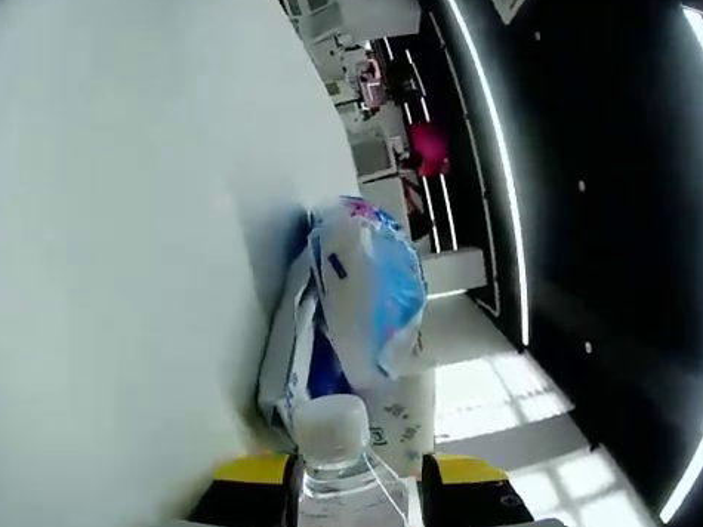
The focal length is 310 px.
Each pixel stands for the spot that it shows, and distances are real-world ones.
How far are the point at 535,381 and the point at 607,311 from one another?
1.779 m

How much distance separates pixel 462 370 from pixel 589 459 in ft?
8.066

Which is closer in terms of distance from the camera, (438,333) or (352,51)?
(352,51)

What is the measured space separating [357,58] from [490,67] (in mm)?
1798

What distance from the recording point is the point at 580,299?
2780mm

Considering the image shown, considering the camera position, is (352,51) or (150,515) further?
(352,51)

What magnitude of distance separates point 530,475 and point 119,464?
3360mm

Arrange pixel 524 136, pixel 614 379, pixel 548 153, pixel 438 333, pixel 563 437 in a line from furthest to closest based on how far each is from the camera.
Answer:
pixel 438 333 > pixel 524 136 > pixel 548 153 > pixel 563 437 > pixel 614 379

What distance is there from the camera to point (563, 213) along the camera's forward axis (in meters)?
2.919

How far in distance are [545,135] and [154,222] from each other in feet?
12.771

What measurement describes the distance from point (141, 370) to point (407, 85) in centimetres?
453.1

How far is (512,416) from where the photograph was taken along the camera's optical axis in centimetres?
307.7

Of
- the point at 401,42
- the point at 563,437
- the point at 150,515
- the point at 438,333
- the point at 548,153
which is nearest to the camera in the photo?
the point at 150,515

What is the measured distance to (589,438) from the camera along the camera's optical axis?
2.260 m

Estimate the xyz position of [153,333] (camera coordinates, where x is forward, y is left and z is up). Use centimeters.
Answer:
(9.9, 7.5, -2.4)

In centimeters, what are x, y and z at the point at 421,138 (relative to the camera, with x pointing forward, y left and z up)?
(351.5, -80.7, 152.9)

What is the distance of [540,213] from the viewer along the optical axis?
11.156 ft

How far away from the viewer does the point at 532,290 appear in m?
3.882

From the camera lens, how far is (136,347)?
0.292 feet

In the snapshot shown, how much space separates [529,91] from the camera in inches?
114.36

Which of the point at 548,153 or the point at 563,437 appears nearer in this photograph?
the point at 563,437

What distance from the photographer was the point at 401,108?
3953mm

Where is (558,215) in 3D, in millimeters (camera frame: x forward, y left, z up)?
(3022, -2354, 641)
